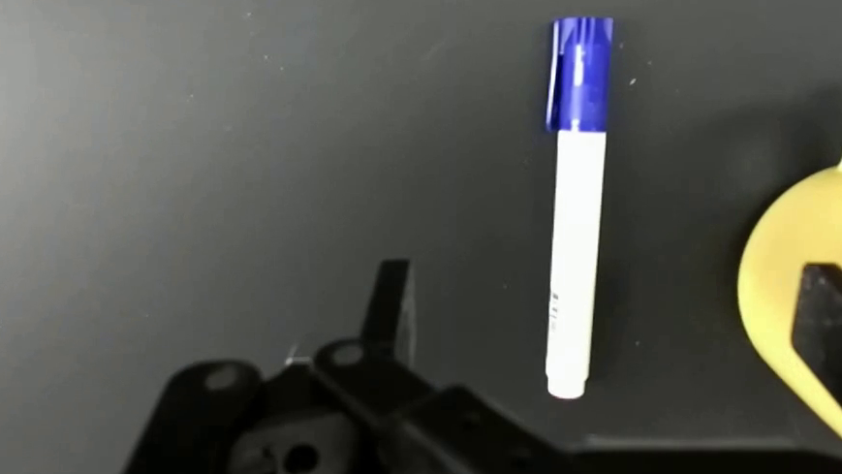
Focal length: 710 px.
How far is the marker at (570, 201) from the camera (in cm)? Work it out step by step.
True size ≈ 13.2 cm
Edges: (557, 397), (583, 18)
Size in pixels = √((583 - 557)² + (397 - 18)²) = 380 px
Depth = focal length × true size / size in pixels = 710 × 13.2 / 380 = 24.7 cm
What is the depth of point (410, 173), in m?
0.249
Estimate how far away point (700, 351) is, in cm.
26.8
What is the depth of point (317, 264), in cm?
25.4
